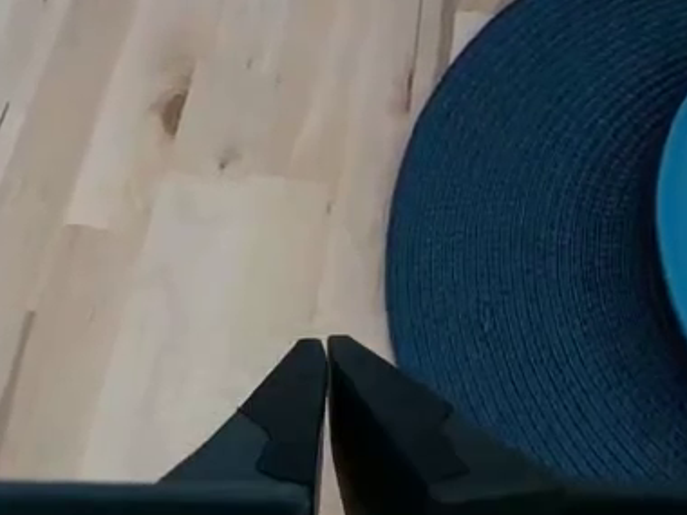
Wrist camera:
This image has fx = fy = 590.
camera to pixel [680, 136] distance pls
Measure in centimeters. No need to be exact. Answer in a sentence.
That's 27cm.

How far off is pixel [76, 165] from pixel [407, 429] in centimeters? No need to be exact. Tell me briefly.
Around 27cm, point to point.

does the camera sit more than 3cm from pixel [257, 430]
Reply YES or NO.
YES.

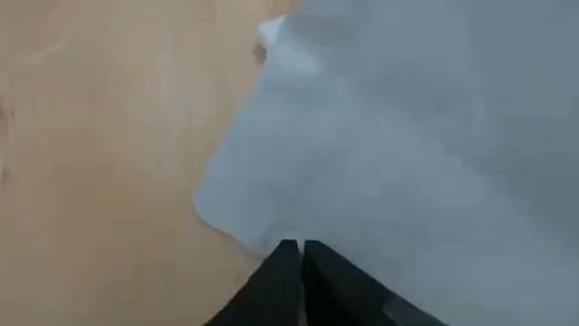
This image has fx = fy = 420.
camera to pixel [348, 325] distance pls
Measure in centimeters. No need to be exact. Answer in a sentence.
That's 7cm.

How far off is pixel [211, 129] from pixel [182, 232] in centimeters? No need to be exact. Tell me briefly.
Around 3cm, point to point.

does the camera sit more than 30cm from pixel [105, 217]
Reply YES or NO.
NO.

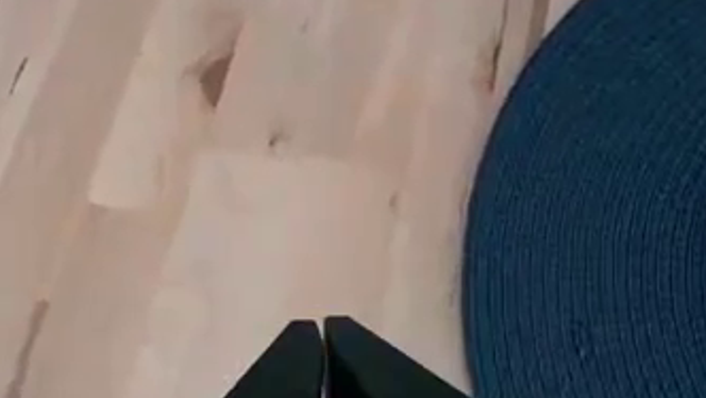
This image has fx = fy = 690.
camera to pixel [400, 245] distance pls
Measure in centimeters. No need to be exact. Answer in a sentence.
That's 28cm.

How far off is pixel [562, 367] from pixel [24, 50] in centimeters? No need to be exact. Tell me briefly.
Around 28cm, point to point.

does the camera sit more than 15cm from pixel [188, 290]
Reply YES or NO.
YES.

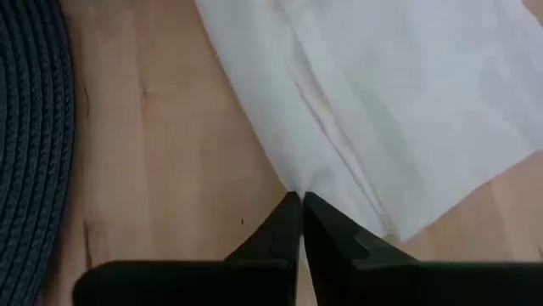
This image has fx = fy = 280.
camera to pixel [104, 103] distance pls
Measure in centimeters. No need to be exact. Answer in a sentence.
That's 13cm.

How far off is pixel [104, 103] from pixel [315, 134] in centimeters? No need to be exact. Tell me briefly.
Around 10cm, point to point.

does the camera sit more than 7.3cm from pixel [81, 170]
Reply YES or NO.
YES.

